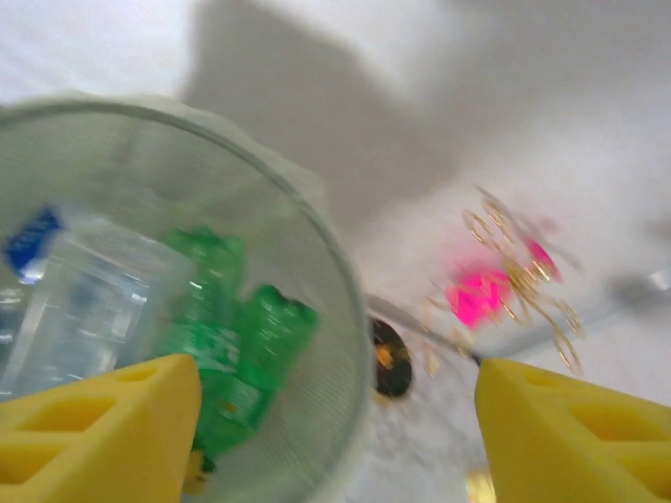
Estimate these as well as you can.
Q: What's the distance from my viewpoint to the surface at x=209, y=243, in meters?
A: I'd estimate 0.290 m.
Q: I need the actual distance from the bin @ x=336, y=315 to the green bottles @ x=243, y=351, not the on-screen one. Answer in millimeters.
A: Around 76 mm.
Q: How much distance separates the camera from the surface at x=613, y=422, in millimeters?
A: About 70 mm.
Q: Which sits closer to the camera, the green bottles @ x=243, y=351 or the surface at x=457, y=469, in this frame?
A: The green bottles @ x=243, y=351 is closest.
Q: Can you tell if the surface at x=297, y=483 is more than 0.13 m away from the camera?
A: Yes.
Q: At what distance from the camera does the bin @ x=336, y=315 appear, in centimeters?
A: Roughly 32.8 cm from the viewpoint.
